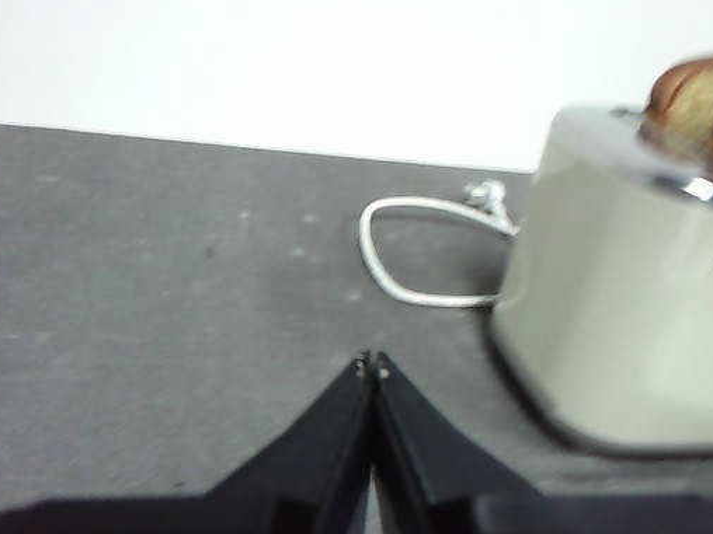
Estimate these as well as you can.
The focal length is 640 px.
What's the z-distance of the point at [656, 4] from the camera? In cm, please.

The camera is 79.8 centimetres from the point at [656, 4].

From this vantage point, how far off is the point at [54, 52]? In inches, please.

Roughly 27.8 inches.

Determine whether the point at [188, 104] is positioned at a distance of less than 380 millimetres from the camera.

no

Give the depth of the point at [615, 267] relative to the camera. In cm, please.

I'd estimate 33.9 centimetres.

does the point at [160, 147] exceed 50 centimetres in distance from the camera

yes

